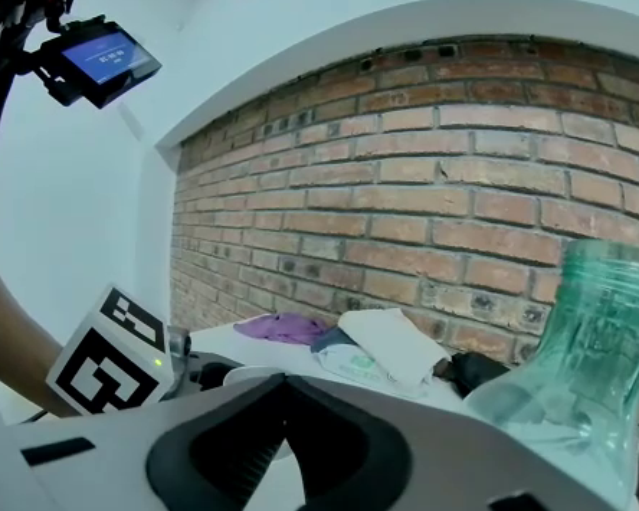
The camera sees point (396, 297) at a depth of 415mm.
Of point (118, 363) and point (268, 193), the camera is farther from point (268, 193).
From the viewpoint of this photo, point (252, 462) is 66mm away.
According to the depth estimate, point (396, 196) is 420mm from the camera.
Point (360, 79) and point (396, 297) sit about 507mm from each other.
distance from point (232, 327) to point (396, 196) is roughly 451mm
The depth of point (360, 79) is 454mm.
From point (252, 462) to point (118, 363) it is 88mm.
